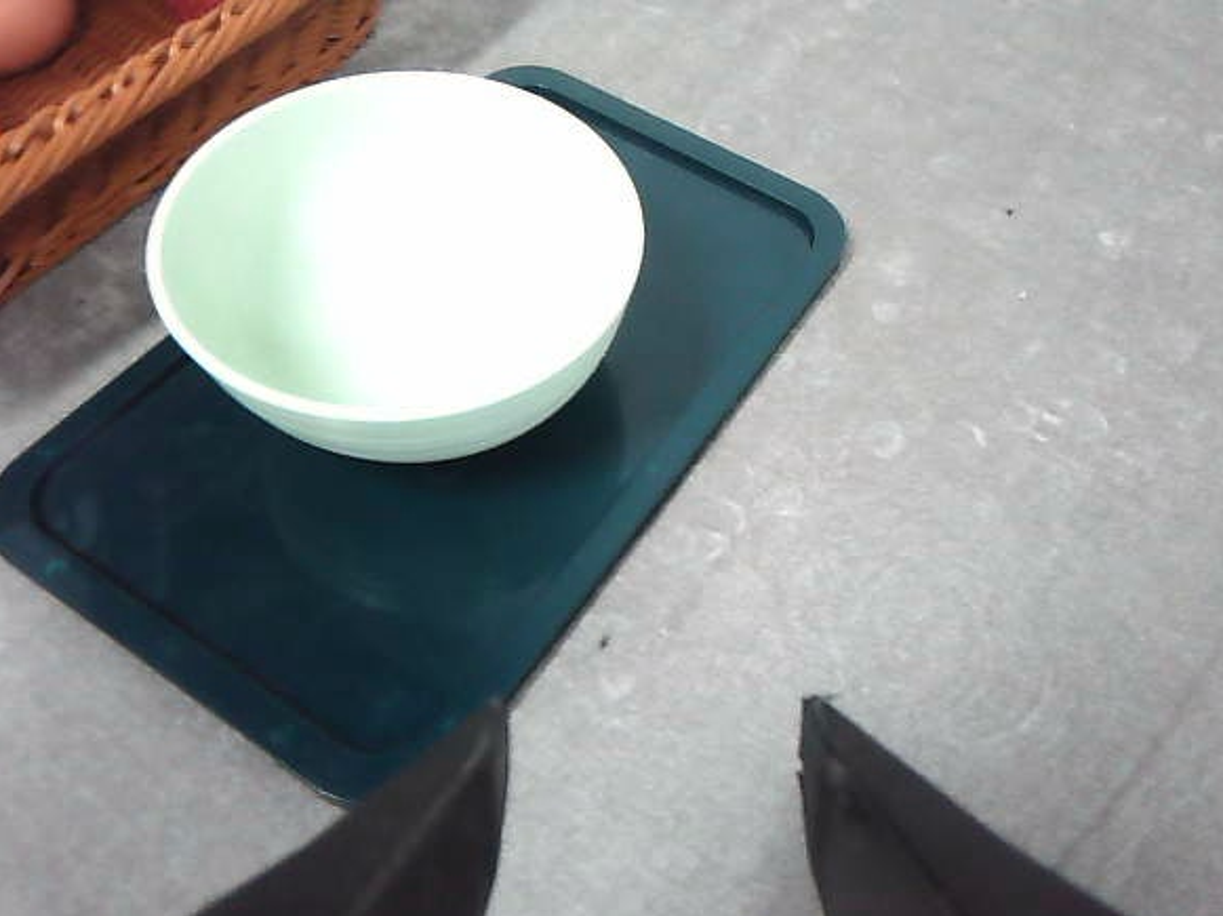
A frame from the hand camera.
<question>Sweeping sideways from the photo's centre, which direction gets you to the edge without ever passing the basket at x=99, y=125, left or right?</question>
<answer>Right</answer>
<question>If every pixel's x were replaced by width minus x, which side would the basket at x=99, y=125 land on, right or left?</question>
<answer>Right</answer>
